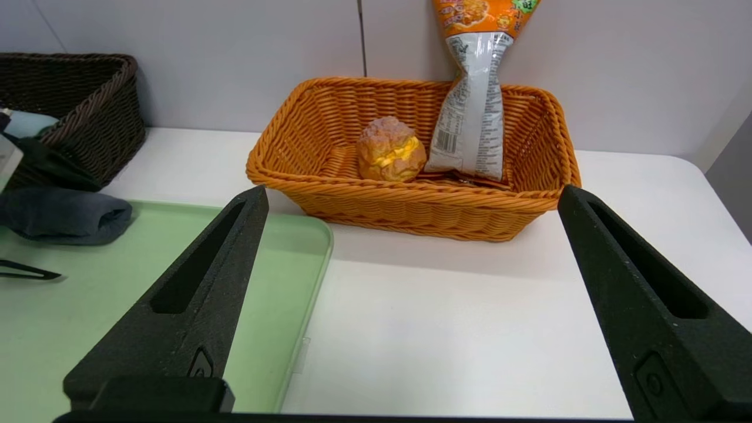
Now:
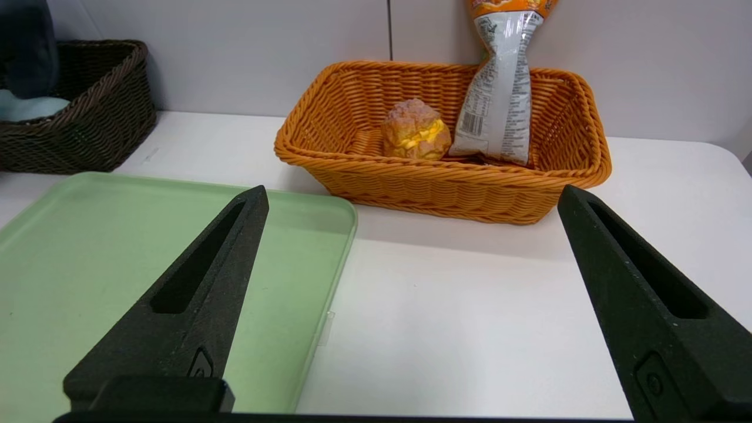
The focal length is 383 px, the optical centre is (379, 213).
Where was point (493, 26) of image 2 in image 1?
[465, 46]
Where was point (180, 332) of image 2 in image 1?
on the gripper
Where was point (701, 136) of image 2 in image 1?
[667, 149]
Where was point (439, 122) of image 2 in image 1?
[414, 139]
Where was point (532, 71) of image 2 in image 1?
[504, 89]
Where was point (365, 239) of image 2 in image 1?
[342, 260]
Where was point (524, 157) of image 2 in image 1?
[498, 174]
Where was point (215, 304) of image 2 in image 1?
on the gripper
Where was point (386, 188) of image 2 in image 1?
[361, 208]
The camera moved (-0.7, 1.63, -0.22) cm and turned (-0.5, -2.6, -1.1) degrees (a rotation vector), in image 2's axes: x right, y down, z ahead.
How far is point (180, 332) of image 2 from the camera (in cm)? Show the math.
Same point in image 1: it moves with the camera, so can't triangulate
Estimated depth: about 6.7 cm
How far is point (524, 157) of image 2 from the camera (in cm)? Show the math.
Same point in image 1: (498, 174)
Lens distortion: small
Without the rotation = (498, 174) rotated by (0.5, 2.6, 1.1) degrees = (518, 172)
Shift in y = 172 - 157 = 15 px
Pixels from centre = 172 - 213 = -41 px
Depth = (focal length * move down - pixels from centre * move ahead) / shift = (383 * 1.63 - (-41) * (-0.22)) / 15 = (624.29 - 9.02) / 15 = 615.27 / 15 = 41.0 cm
